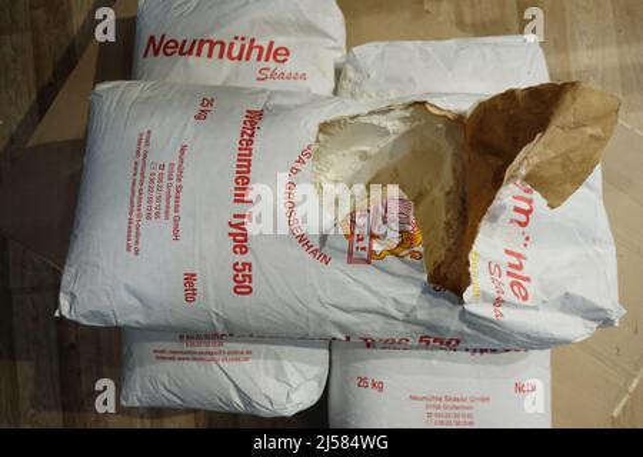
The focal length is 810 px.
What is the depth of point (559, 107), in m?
0.91
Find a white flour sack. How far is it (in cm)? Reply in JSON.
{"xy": [377, 250], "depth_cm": 97.7}
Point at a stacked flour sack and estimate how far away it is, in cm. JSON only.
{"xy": [443, 364], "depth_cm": 112.2}
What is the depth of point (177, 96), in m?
1.06
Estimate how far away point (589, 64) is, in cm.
136.5
